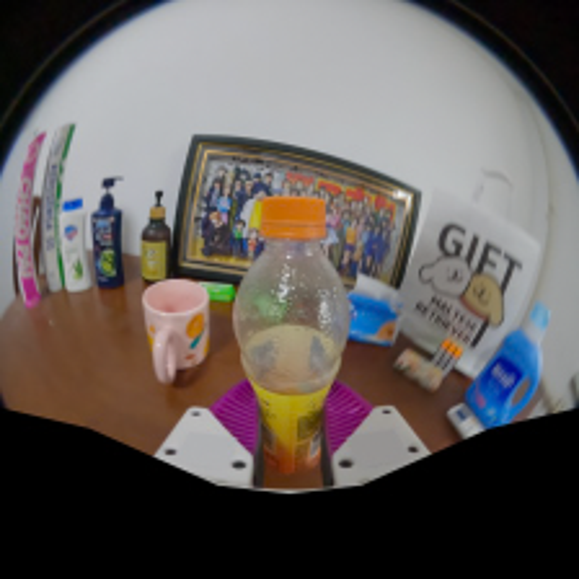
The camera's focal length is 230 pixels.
[request] How far does the camera sit from the point at (174,205)?
[reply] ~21.0 in
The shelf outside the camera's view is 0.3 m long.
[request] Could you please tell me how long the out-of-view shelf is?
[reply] 0.3 m
[request] Can you tell me which is farther away, the point at (151,389) or the point at (458,275)?
[reply] the point at (458,275)
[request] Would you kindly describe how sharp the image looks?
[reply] Slightly blurry and low-resolution.
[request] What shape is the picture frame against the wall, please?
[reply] The picture frame is rectangular, though the lens makes its edges look curved.
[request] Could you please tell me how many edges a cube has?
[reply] Twelve edges.
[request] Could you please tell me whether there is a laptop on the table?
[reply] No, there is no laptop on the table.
[request] Camera-wise, the blue packet seen at (381,316) or the pink mug seen at (174,329), which is closer?
[reply] the pink mug
[request] What's the camera depth reading for the point at (288,122)?
[reply] ~18.8 in
